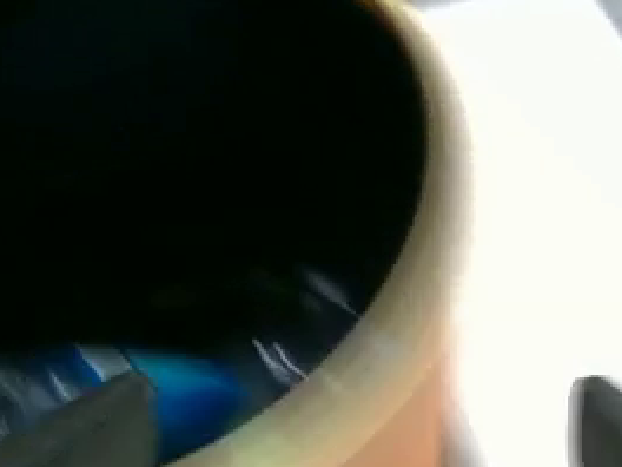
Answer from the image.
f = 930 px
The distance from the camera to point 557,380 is 19.6 inches.
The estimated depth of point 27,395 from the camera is 14.5 inches.
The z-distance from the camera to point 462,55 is 25.0 inches.
